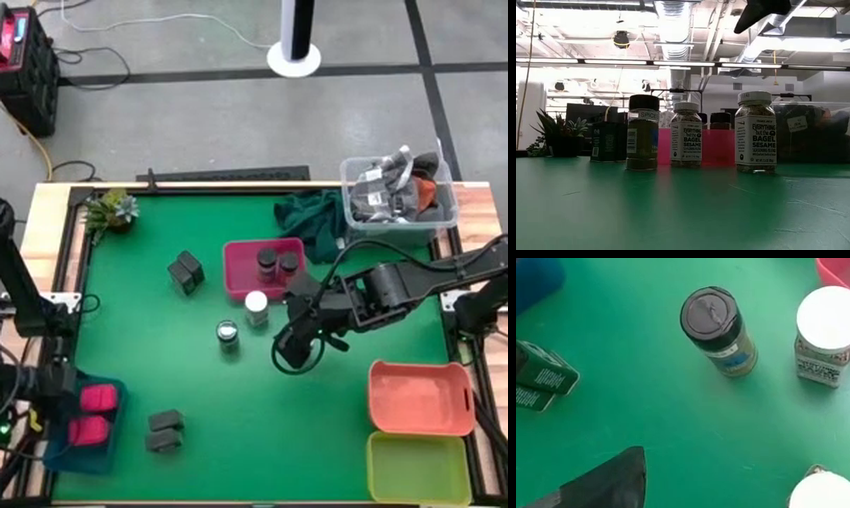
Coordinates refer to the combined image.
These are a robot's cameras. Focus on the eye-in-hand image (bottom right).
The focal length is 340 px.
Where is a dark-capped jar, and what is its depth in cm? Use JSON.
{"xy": [718, 329], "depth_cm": 24.6}
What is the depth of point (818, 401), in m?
0.326
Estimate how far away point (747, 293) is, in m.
0.362
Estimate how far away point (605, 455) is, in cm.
36.9
